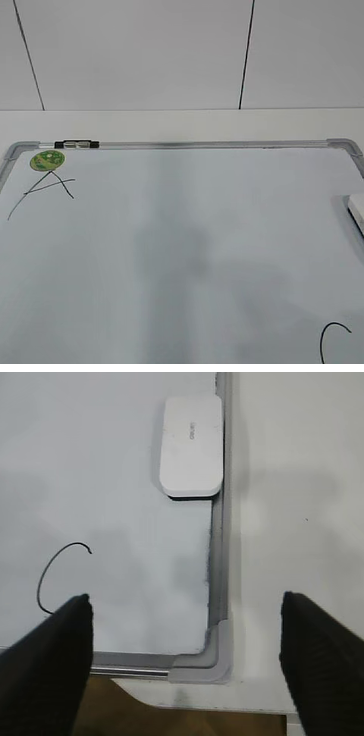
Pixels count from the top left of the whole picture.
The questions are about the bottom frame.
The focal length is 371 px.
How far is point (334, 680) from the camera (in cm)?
8.3
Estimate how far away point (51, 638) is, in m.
0.09
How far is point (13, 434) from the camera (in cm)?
42.4
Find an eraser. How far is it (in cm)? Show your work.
Position in the image: (190, 446)
Opposite edges: (161, 446), (223, 446)
Span in the image = 223 − 161 = 62 px
Physical span ≈ 6.0 cm
Depth = focal length × physical span / span in the image = 371 × 6.0 / 62 = 35.9 cm
